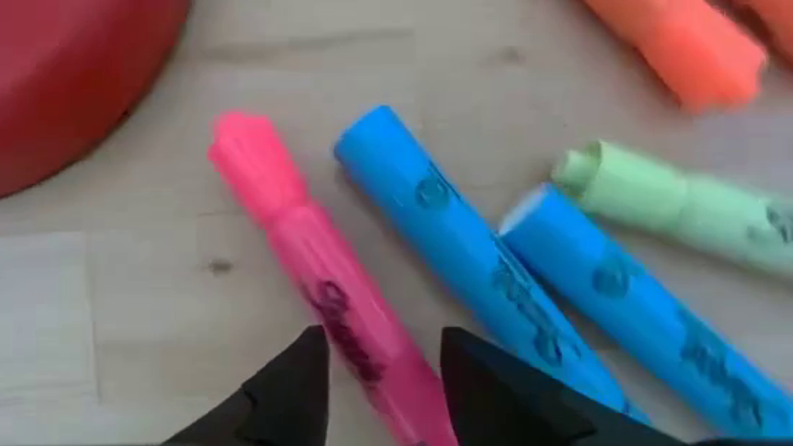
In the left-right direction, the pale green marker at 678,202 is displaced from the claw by 78 mm right.
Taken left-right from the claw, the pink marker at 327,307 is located 13 mm left.
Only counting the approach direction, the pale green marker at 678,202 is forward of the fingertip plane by 21 mm.
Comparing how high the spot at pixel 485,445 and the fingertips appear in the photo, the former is lower.
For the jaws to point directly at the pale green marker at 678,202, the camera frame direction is up.
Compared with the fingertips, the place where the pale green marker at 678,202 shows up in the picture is higher.
